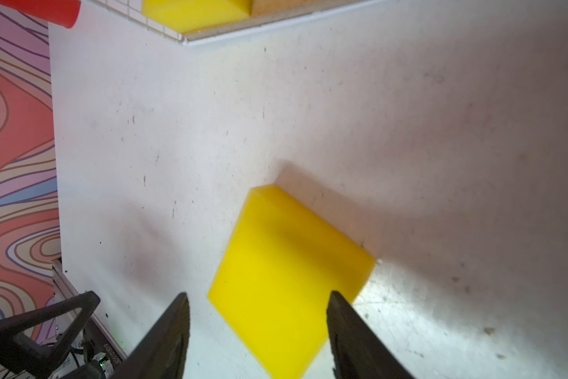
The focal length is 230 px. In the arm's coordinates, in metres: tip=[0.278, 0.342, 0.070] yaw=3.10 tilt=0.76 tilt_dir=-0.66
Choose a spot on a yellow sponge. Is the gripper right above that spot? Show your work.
Yellow sponge: at (290, 270)
Spot straight below the gripper: (286, 276)
Error right in the picture ≈ 0.002 m
Error up in the picture ≈ 0.003 m
Picture right, in the arm's axes = (cos(yaw), sin(yaw)) = (cos(3.10), sin(3.10)) = (-0.999, 0.042)
Picture up, in the arm's axes = (-sin(yaw), cos(yaw)) = (-0.042, -0.999)
Move = error right × picture right + error up × picture up = 0.002 × (-0.999, 0.042) + 0.003 × (-0.042, -0.999) = (-0.002, -0.003) m
Goal = tip + move = (0.278, 0.342) + (-0.002, -0.003) = (0.276, 0.339) m
Length of the move = √((-0.002)² + (-0.003)²) = 0.004 m
Lined up (within 0.02 m)? 0.004 < 0.02, so yes
